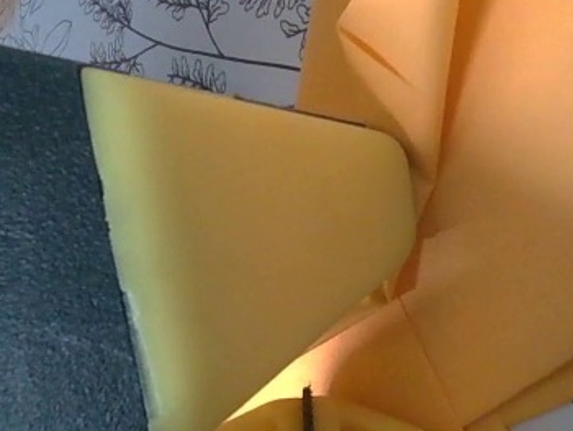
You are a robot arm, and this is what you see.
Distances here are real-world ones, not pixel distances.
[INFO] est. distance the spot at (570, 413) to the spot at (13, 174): 6.3 centimeters.
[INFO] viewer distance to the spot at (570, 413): 7.1 centimeters.
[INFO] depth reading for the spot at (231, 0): 10.9 centimeters.
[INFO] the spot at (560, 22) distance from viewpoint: 6.6 centimeters.
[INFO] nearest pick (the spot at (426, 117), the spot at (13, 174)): The spot at (13, 174).
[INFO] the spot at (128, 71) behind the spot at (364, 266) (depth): 6.3 centimeters.
